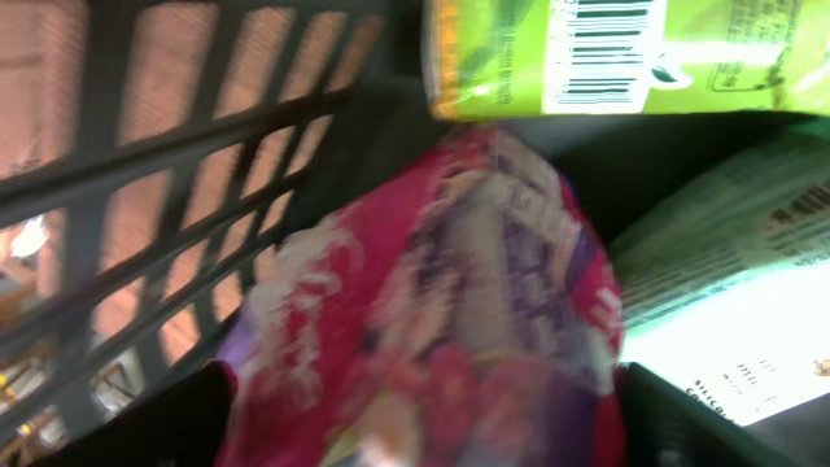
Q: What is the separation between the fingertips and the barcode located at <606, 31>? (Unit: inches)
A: Approximately 3.3 inches.
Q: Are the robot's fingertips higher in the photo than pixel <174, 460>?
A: Yes.
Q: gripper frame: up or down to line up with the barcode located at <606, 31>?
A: Up.
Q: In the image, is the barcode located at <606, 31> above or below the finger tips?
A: Above.
